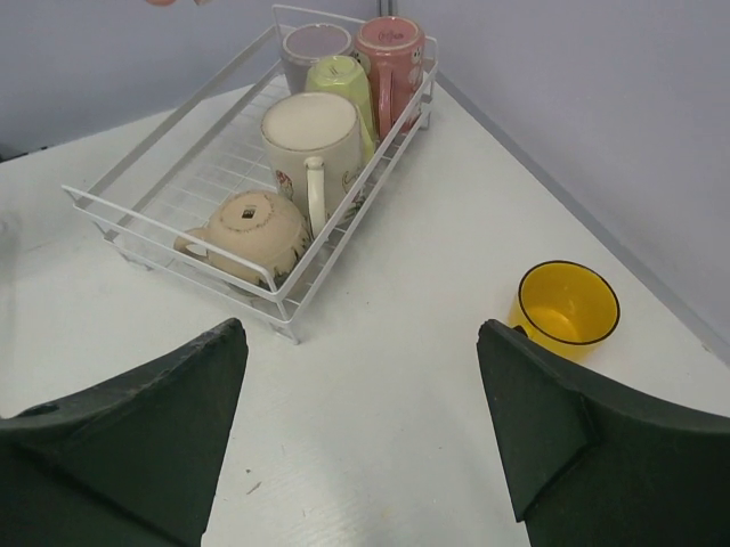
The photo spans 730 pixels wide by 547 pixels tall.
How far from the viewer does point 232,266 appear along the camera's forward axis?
0.407 metres

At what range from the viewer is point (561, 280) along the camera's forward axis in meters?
0.437

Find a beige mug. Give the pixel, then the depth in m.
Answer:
(245, 234), 0.397 m

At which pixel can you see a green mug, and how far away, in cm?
(342,86), 48.3 cm

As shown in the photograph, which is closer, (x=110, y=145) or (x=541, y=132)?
(x=541, y=132)

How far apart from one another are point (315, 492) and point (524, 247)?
1.180 feet

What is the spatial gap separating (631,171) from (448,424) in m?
0.348

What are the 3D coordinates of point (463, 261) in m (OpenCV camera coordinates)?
(0.116, -0.018, 0.532)

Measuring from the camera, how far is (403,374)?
456mm

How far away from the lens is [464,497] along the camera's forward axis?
0.388 metres

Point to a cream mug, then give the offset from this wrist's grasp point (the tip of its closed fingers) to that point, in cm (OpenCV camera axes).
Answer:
(310, 131), offset (-5.4, -16.1, 28.8)

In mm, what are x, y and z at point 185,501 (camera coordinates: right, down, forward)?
(-41, 51, 100)

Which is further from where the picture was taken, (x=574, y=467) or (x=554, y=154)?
(x=554, y=154)

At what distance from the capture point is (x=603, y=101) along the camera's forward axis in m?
0.492

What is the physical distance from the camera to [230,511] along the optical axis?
39.0 centimetres

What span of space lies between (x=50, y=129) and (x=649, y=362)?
94.1cm

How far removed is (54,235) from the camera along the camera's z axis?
0.585 metres

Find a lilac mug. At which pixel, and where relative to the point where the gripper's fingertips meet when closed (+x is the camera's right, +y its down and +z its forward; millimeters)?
(316, 43), offset (-64, -322, 427)

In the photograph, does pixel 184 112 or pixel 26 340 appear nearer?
pixel 26 340

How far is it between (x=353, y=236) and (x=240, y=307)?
0.534ft

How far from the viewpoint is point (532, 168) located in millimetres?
628
